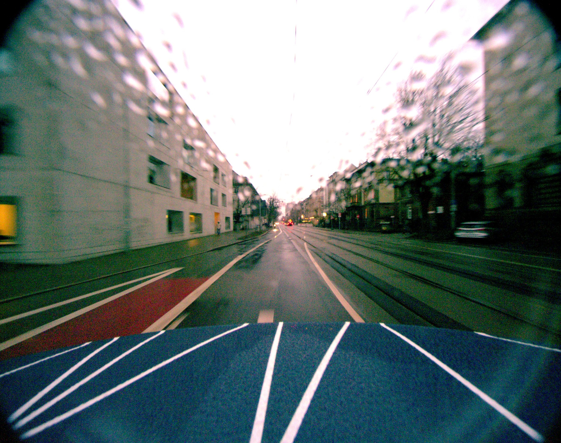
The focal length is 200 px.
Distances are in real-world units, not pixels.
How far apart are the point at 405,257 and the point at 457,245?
7899mm

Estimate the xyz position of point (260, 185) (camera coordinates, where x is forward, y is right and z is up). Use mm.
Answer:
(42463, -4663, 8138)

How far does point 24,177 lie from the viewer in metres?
7.79

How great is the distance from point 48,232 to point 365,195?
41.5m

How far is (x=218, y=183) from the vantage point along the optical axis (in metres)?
29.3

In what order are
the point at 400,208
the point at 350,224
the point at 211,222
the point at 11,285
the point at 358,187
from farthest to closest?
the point at 358,187 → the point at 350,224 → the point at 400,208 → the point at 211,222 → the point at 11,285

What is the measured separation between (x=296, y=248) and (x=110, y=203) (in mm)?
10449

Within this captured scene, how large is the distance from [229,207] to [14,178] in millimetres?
26597

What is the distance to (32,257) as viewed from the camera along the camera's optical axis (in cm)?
784

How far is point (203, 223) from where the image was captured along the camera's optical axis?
22.6 m

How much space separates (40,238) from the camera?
7.84 m

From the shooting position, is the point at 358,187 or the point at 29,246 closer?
the point at 29,246

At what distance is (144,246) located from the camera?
504 inches

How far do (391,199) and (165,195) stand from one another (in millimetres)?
38029

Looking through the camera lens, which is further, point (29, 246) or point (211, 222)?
point (211, 222)

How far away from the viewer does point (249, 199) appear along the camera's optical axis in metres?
48.1

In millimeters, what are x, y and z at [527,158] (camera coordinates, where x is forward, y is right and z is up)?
(15613, 19507, 5144)

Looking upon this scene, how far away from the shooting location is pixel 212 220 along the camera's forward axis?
25762 millimetres

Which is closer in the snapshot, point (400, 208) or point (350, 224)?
point (400, 208)

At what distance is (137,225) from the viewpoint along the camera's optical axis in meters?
12.3

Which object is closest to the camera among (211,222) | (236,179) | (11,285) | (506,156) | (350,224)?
(11,285)

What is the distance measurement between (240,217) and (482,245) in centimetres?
3569

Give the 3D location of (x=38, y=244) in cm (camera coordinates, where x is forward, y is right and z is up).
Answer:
(781, -965, -81)
